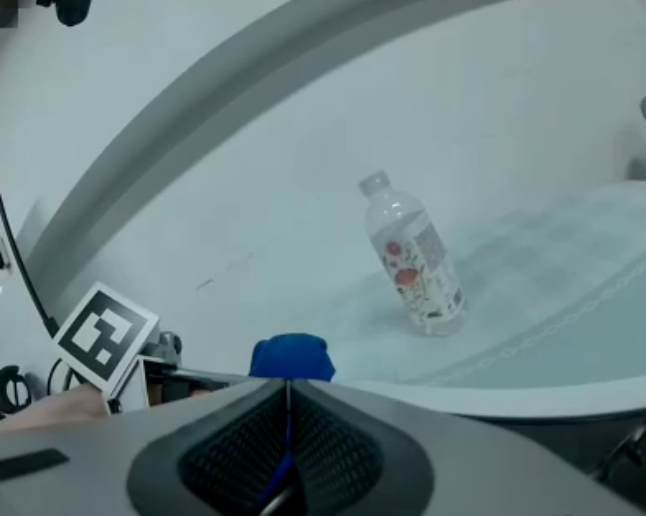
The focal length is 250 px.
Q1. What distance is the spot at pixel (218, 106) from the camera at? (in centimetres)
A1. 62.1 cm.

Q2. How far does the spot at pixel (299, 131) lie from the point of view of this shot? (in centimetres)
A2. 63.9 cm.

Q3. Which has the larger depth value, the spot at pixel (241, 155) or the spot at pixel (78, 281)?
A3. The spot at pixel (78, 281).

Q4. Depth of the spot at pixel (135, 84) from the viewer? (in centimetres)
A4. 46.9 cm.

Q5. How far does the camera sit from the spot at pixel (188, 299)? (in centimetres)
A5. 75.4 cm.

